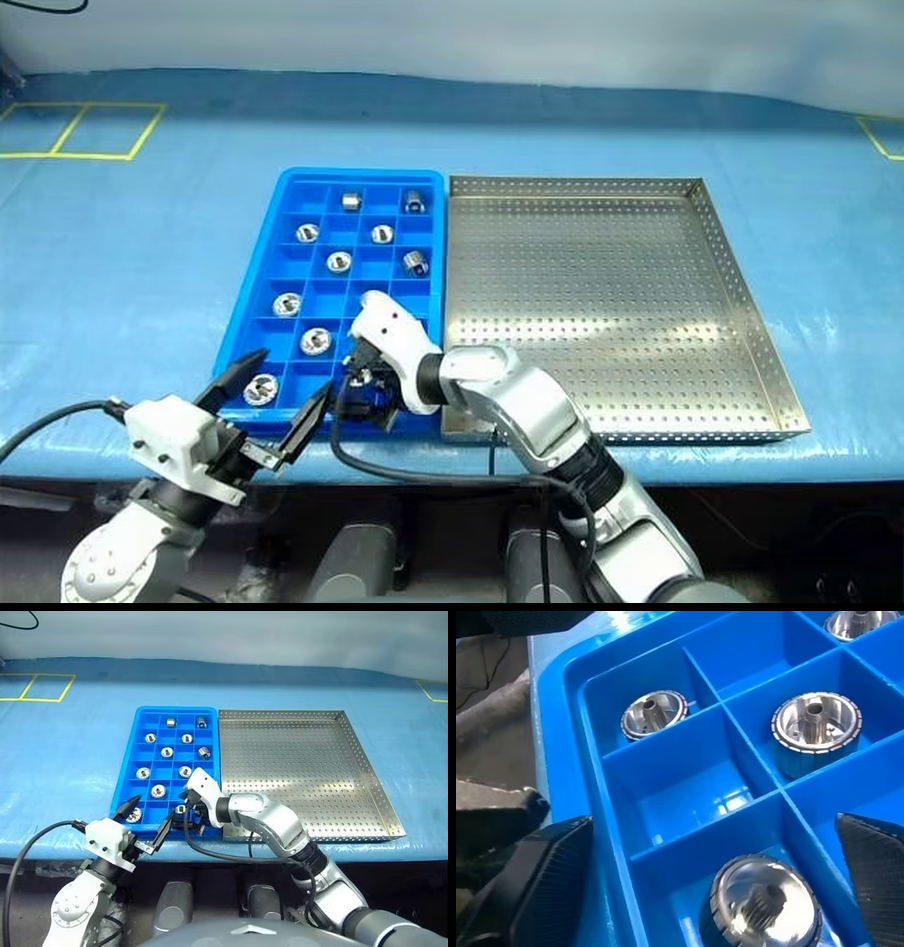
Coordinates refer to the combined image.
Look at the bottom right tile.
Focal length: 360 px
Operator: Report the depth value at the metal roller @ 763,915. In centimetres, please. Number only.
Robot: 10
Operator: I want to know how far pixel 716,661 is from the camera. In centimetres, please. Number only.
Robot: 19
Operator: Distance from the metal roller @ 763,915 to pixel 860,631? In centimetres, please. Number only.
Robot: 14
